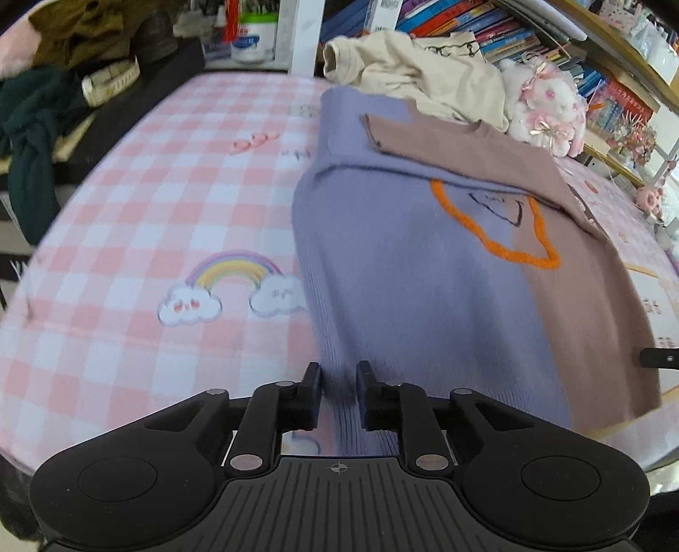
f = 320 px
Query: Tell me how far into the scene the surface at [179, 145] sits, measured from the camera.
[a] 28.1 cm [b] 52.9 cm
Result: [a]
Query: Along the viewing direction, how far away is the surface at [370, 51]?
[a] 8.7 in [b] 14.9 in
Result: [b]
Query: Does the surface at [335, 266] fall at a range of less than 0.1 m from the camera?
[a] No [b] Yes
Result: [a]
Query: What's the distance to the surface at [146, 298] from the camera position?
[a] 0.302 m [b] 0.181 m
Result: [b]
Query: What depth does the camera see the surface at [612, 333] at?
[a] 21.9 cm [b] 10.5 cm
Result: [a]
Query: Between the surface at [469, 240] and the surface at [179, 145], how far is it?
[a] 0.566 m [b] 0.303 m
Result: [b]
